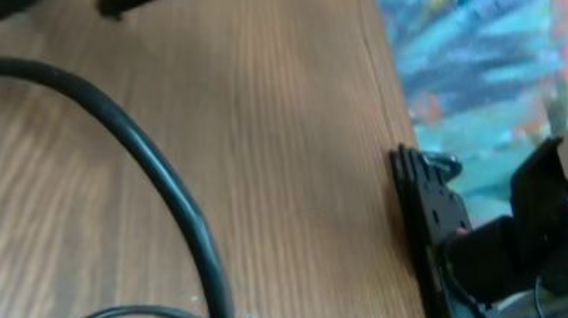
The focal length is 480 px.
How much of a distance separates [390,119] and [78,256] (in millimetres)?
412

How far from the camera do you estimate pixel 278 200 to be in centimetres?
39.6

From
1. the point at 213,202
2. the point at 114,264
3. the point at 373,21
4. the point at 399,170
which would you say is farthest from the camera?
the point at 373,21

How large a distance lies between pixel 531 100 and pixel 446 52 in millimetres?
268

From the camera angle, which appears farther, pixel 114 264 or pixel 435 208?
pixel 435 208

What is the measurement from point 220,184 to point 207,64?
13.1 centimetres

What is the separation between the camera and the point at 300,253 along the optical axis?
378 millimetres

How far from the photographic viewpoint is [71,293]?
25.5cm

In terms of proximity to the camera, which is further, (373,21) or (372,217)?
(373,21)

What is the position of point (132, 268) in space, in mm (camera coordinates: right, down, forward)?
(-94, 68, 286)

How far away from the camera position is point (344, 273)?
1.299 ft

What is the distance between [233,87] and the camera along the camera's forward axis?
1.452ft

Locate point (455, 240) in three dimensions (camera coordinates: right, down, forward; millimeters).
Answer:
(151, 73, 441)

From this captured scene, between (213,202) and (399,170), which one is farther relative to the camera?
(399,170)

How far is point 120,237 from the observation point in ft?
0.958

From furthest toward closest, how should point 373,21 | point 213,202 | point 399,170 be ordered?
1. point 373,21
2. point 399,170
3. point 213,202

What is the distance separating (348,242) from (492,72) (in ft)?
2.488

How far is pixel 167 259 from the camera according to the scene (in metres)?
0.303

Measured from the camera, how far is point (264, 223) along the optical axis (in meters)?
0.373

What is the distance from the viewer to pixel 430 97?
1075 mm

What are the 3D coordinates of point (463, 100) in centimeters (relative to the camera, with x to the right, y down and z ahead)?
(38.6, -12.5, 108.9)

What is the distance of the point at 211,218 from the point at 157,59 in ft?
0.494

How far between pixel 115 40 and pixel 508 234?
0.347 meters
